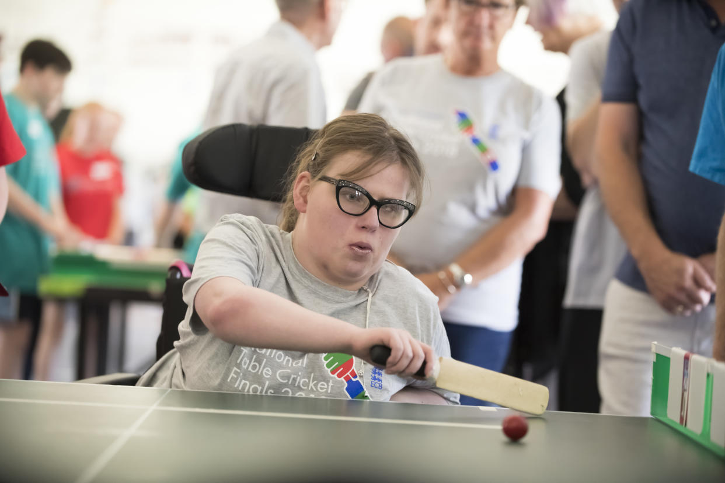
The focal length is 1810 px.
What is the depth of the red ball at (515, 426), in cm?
207.4
